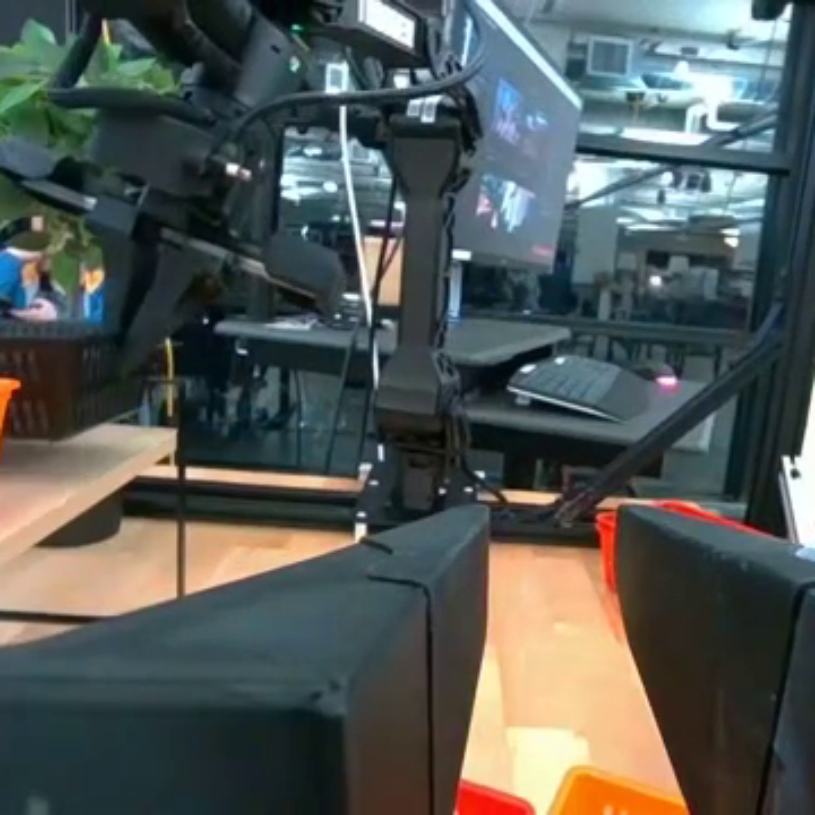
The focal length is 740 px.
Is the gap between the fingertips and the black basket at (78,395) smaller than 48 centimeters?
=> yes
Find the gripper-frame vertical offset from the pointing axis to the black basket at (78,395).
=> down: 6.4 centimeters
